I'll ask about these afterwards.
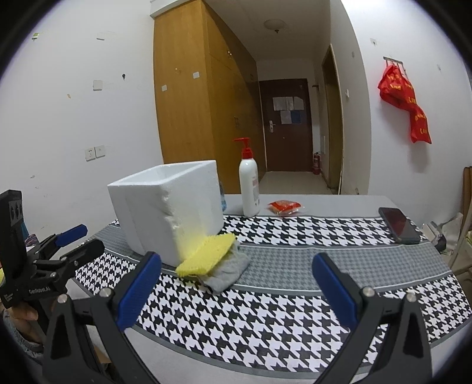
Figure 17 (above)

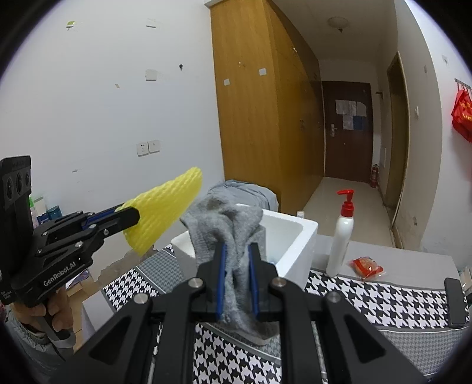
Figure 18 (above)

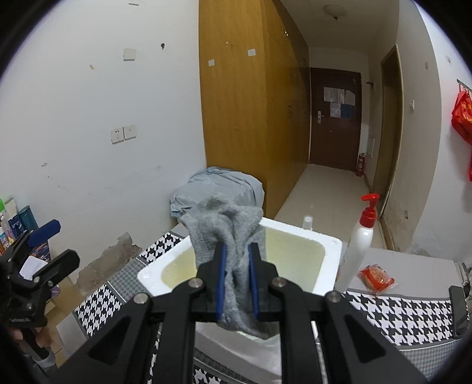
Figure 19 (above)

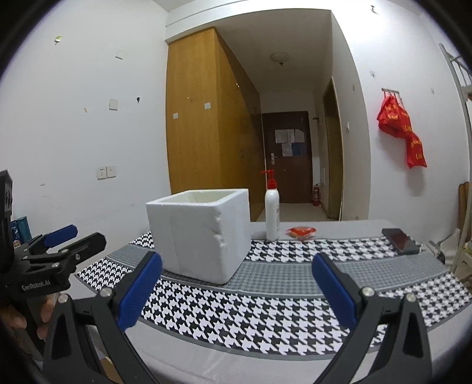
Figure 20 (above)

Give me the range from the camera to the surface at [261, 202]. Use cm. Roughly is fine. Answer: 341 cm
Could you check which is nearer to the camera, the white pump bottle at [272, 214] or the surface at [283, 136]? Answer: the white pump bottle at [272, 214]
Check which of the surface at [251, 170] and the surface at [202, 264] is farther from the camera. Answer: the surface at [251, 170]
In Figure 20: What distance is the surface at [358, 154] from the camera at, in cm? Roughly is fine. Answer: 134 cm
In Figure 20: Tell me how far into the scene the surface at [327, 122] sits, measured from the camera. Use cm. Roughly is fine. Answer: 241 cm
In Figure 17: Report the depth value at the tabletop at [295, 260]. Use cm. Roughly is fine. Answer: 29 cm
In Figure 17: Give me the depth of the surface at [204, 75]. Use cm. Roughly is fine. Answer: 126 cm
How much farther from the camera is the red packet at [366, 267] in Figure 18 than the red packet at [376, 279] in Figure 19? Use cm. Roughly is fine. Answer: 6 cm
